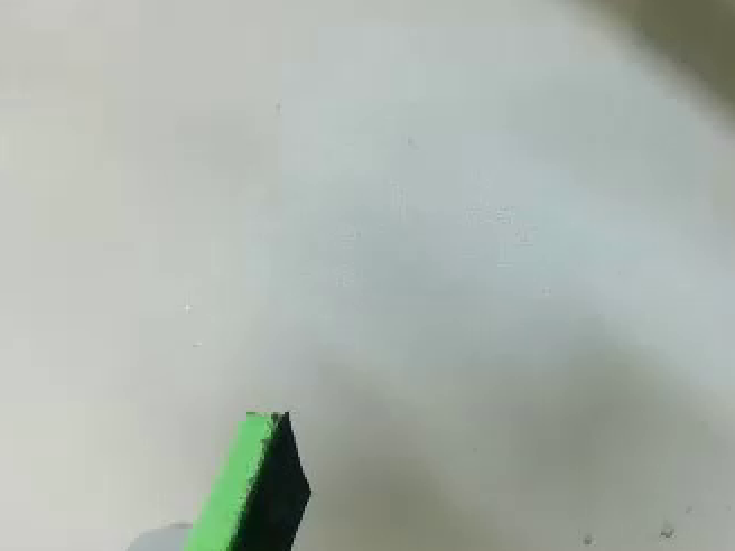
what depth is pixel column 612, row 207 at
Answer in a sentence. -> The range from the camera to pixel column 612, row 207 is 24.1 centimetres.
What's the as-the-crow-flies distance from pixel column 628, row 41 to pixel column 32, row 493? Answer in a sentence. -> The actual distance between pixel column 628, row 41 and pixel column 32, row 493 is close to 24.7 centimetres.
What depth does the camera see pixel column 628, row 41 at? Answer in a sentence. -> In this image, the depth of pixel column 628, row 41 is roughly 24.0 centimetres.
